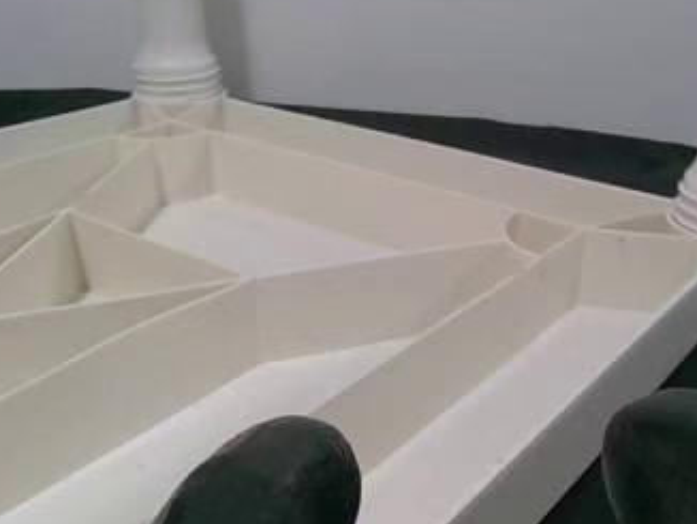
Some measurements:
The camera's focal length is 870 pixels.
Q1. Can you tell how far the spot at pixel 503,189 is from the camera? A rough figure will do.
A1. The z-distance from the camera to the spot at pixel 503,189 is 37cm.

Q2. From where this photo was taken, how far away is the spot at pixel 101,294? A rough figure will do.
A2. The camera is separated from the spot at pixel 101,294 by 34cm.

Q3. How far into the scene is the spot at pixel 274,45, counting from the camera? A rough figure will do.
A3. Looking through the camera, the spot at pixel 274,45 is about 65cm away.

